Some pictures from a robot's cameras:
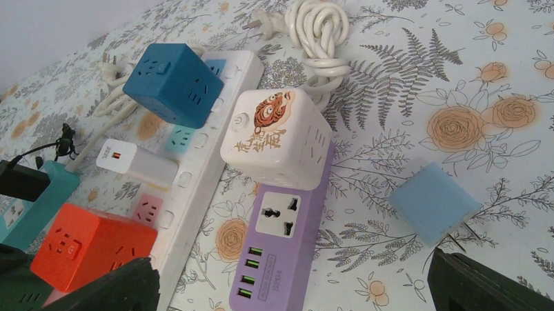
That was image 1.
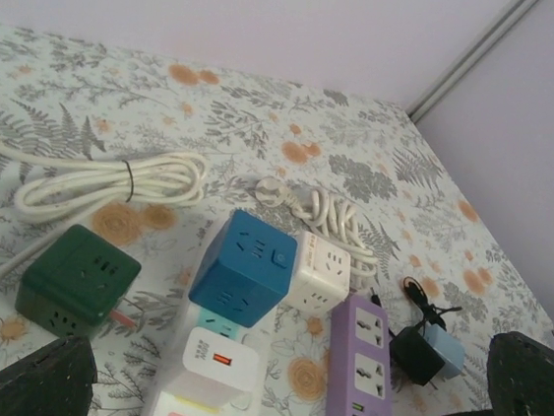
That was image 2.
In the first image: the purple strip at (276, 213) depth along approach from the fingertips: 12.6 cm.
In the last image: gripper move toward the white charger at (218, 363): Left by 4.2 cm, then down by 13.0 cm, then forward by 12.6 cm.
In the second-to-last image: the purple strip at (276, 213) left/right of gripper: Left.
